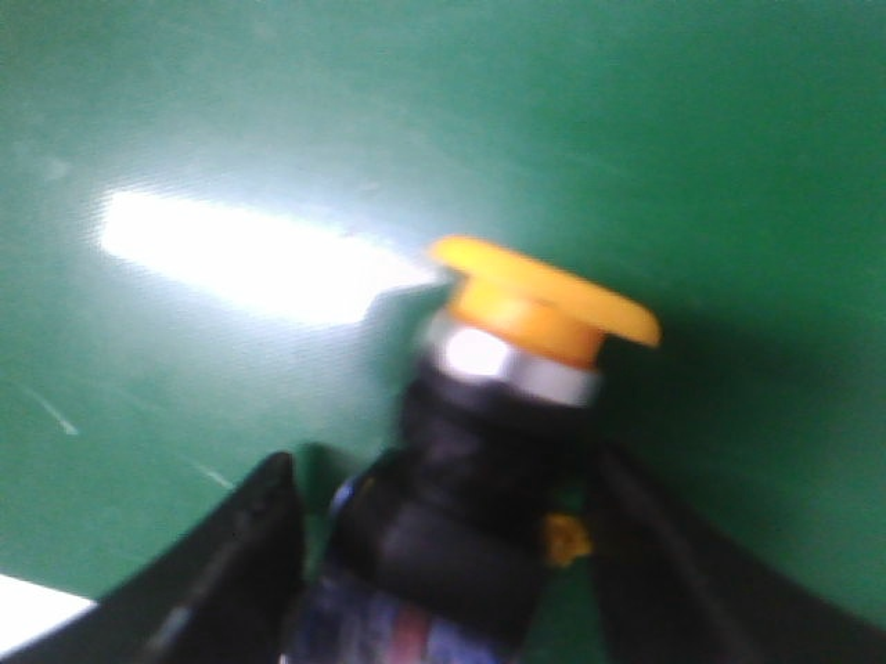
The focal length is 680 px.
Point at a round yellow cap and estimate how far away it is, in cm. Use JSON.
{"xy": [555, 314], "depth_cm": 9.6}
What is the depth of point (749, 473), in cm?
12.9
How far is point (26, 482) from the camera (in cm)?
13.6
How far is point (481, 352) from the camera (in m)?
0.097
